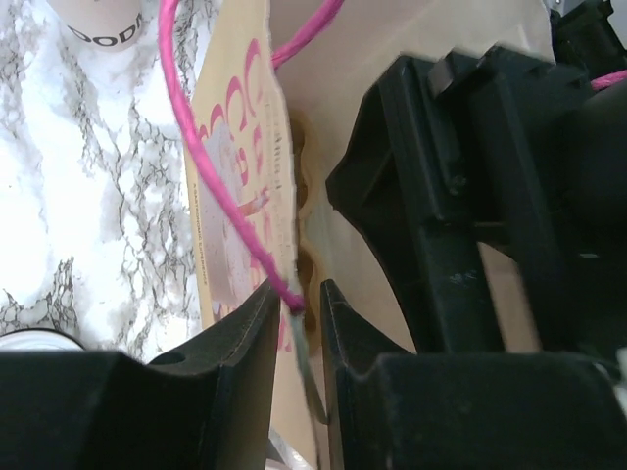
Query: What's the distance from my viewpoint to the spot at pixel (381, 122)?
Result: Close to 0.134 meters.
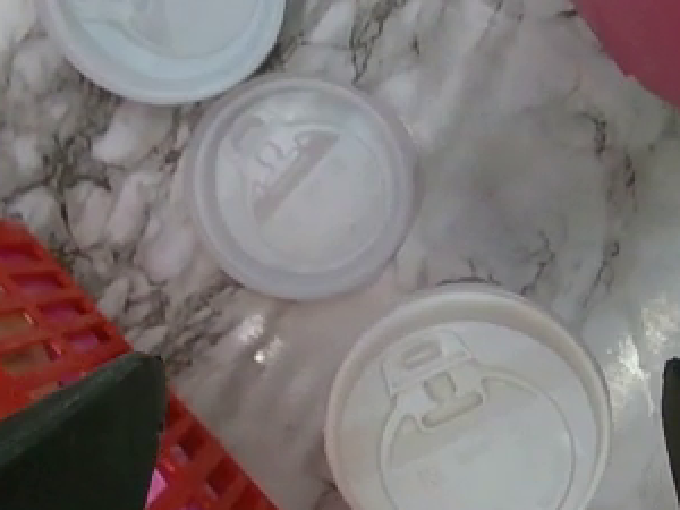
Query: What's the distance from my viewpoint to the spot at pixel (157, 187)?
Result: Close to 0.390 meters.
